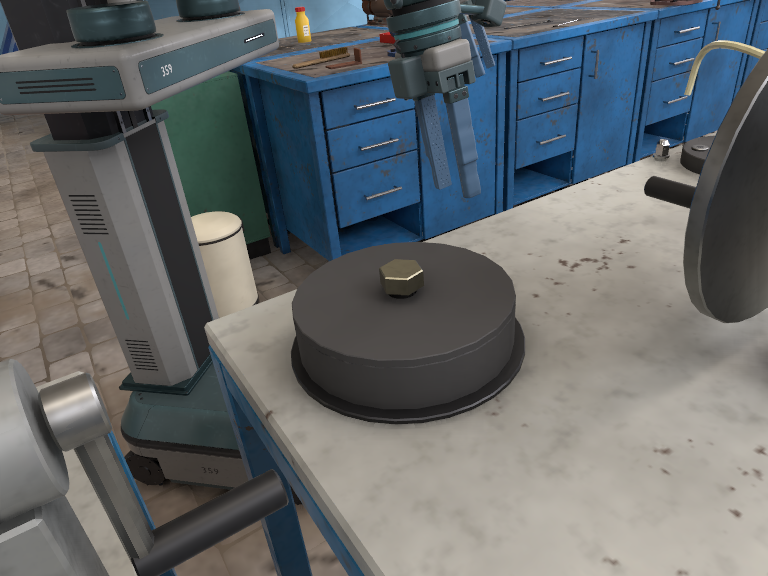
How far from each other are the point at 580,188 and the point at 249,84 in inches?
70.15

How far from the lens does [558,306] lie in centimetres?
59.7

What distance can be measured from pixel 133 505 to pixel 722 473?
381 mm

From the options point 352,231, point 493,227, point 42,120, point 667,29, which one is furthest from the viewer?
point 42,120

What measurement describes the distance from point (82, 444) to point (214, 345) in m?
0.376

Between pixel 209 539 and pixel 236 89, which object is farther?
pixel 236 89

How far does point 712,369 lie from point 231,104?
86.73 inches

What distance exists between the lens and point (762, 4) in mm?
3051

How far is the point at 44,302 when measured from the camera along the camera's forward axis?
2470 mm

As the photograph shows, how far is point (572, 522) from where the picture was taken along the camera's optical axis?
0.377 metres

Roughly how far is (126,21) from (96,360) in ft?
4.867

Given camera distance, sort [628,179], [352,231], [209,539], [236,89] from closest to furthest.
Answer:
[209,539]
[628,179]
[236,89]
[352,231]

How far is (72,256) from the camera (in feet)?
9.394

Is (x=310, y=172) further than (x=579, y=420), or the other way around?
(x=310, y=172)

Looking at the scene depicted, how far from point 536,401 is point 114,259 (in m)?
1.094

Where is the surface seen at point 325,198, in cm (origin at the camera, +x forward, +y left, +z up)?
(205.3, 21.2, 32.4)

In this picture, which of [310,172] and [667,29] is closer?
[310,172]

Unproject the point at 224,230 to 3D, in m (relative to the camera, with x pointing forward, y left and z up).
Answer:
(2.059, 0.578, 0.209)

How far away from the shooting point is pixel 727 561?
345 mm

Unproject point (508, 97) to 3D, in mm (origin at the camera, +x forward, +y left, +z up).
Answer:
(2347, -515, 788)

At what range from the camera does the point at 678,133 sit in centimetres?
318.6

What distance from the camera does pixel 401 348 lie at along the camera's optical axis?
18.08 inches

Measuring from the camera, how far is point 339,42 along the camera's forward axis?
257.4cm
